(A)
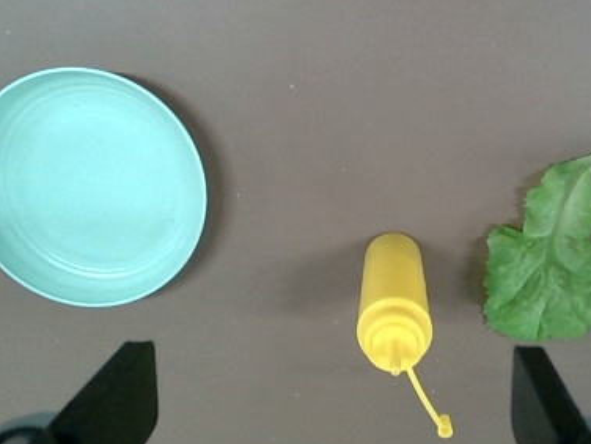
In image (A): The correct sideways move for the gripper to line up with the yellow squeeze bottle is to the right.
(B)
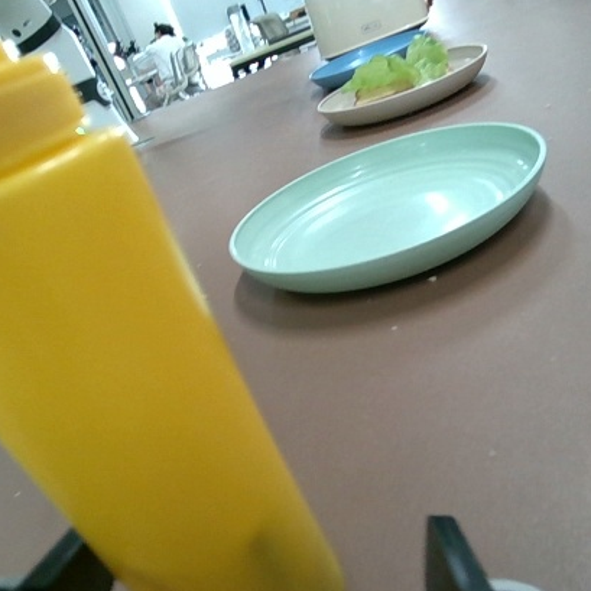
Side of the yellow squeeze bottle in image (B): left.
